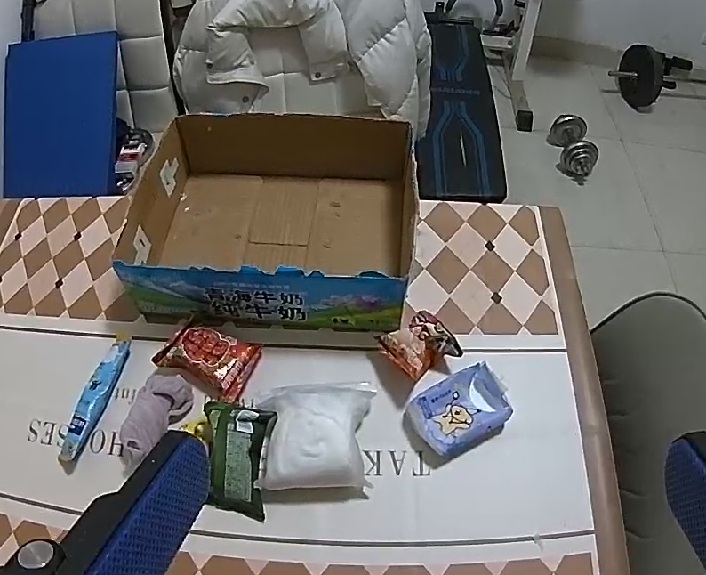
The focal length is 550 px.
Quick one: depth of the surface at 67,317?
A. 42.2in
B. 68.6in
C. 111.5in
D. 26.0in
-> D. 26.0in
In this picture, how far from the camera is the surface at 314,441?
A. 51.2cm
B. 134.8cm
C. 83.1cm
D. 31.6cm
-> A. 51.2cm
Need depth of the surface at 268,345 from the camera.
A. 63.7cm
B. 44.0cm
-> A. 63.7cm
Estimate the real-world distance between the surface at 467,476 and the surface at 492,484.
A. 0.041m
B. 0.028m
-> B. 0.028m
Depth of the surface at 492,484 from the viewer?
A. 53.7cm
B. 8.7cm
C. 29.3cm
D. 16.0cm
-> A. 53.7cm
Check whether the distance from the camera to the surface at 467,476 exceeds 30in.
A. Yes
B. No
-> B. No
